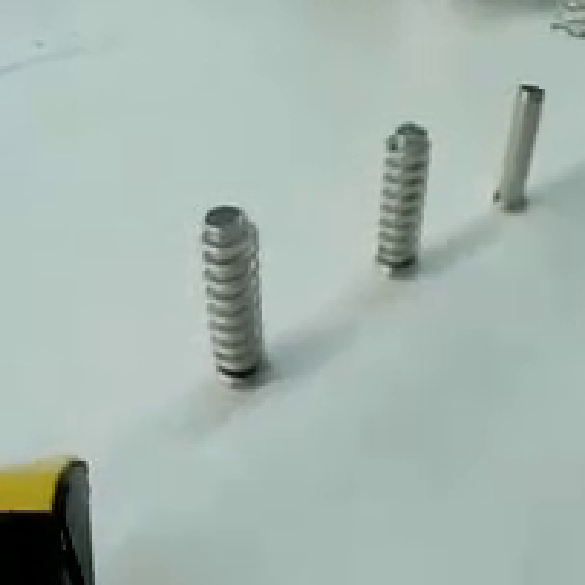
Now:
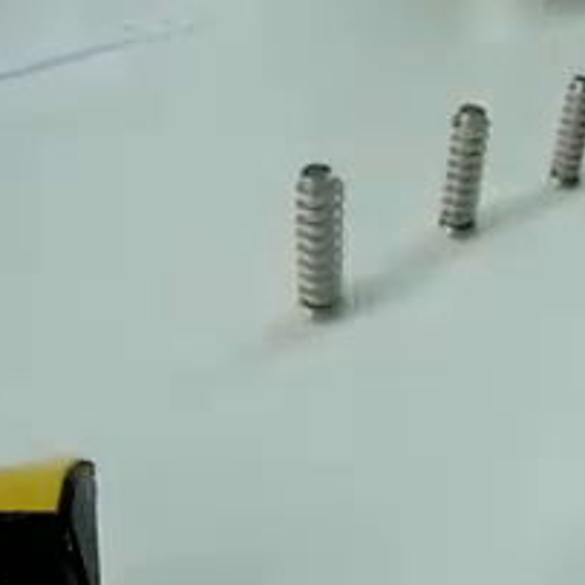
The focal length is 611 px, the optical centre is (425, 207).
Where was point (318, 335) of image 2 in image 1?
[245, 399]
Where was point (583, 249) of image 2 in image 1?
[536, 282]
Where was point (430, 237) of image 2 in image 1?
[366, 278]
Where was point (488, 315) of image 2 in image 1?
[435, 366]
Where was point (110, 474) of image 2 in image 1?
hidden
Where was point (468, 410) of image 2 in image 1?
[419, 482]
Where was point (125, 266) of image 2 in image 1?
[32, 320]
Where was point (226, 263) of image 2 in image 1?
[140, 315]
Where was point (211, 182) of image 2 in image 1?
[125, 219]
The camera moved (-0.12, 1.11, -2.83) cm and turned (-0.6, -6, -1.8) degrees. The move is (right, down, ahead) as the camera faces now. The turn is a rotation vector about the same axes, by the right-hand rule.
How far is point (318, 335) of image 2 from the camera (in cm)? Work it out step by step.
Same point in image 1: (245, 399)
Lens distortion: too large to triangulate
Depth ≈ 21.5 cm
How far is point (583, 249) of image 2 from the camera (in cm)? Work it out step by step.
Same point in image 1: (536, 282)
Lens distortion: small
With the camera's turn undone = (536, 282) rotated by (0.6, 6, 1.8) degrees = (601, 282)
Parallax in y = 282 − 249 = 33 px
Pixels from centre = 282 − 207 = 75 px
Depth = (focal length × move down − pixels from centre × move ahead) ÷ parallax = (611 × 1.11 − 75 × (-2.83)) ÷ 33 = (678.21 − (-212.25)) ÷ 33 = 890.46 ÷ 33 = 27.0 cm
